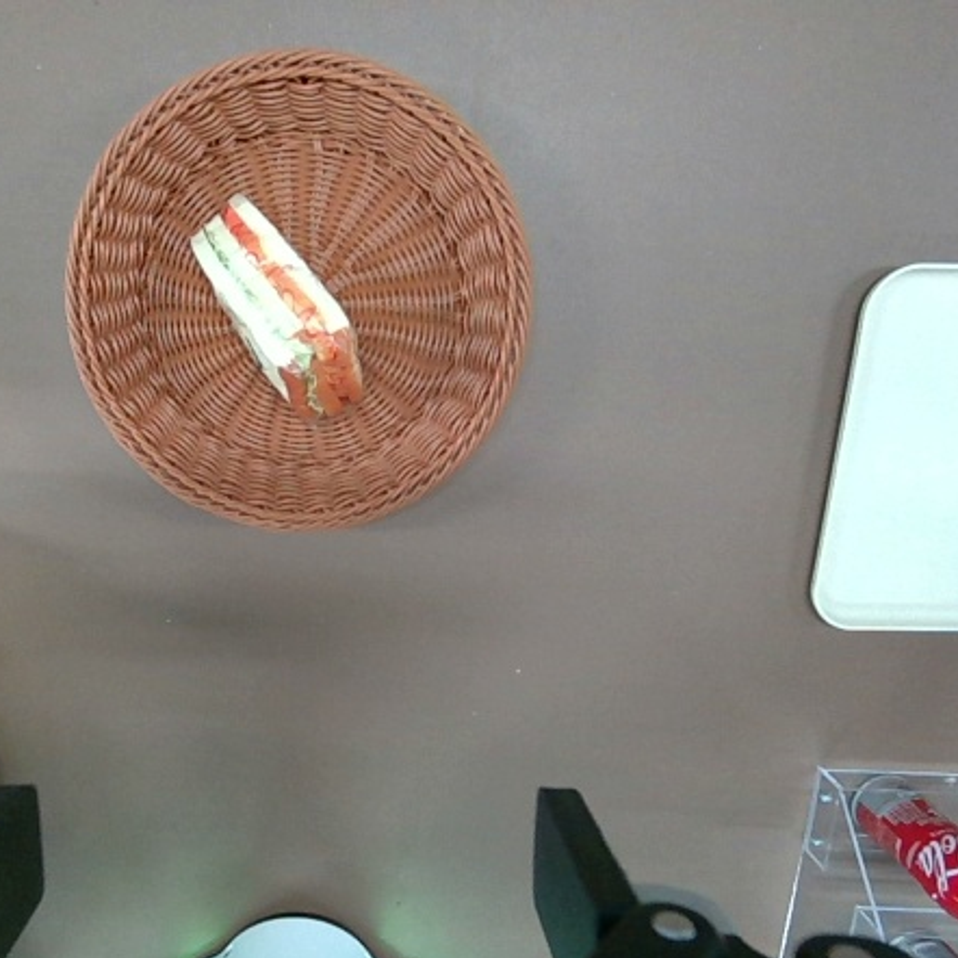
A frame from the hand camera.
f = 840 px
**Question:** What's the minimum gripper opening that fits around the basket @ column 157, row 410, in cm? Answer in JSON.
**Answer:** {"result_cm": 29.2}

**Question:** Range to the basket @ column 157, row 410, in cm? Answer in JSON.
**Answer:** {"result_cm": 57.5}

